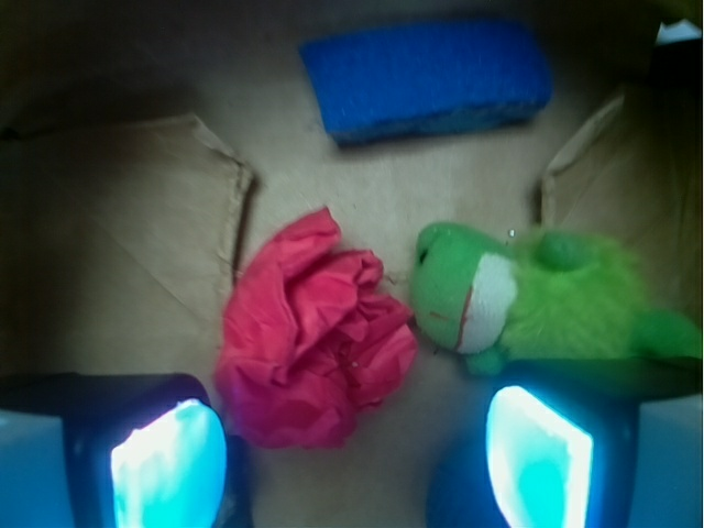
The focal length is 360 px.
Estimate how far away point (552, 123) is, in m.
0.119
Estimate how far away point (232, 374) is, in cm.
7.6
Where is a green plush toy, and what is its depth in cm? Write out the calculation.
Position in the image: (558, 294)
Opposite edges: (411, 294), (682, 316)
Size in the image = sqrt((682 - 411)^2 + (316 - 294)^2) = 272 px
True size: about 6.9 cm
Distance from the camera = focal length * true size / size in the image = 360 * 6.9 / 272 = 9.1 cm
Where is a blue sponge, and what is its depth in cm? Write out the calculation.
Position in the image: (436, 77)
Opposite edges: (314, 91), (547, 66)
Size in the image = sqrt((547 - 314)^2 + (91 - 66)^2) = 234 px
True size: about 6.8 cm
Distance from the camera = focal length * true size / size in the image = 360 * 6.8 / 234 = 10.5 cm
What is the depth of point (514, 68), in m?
0.100
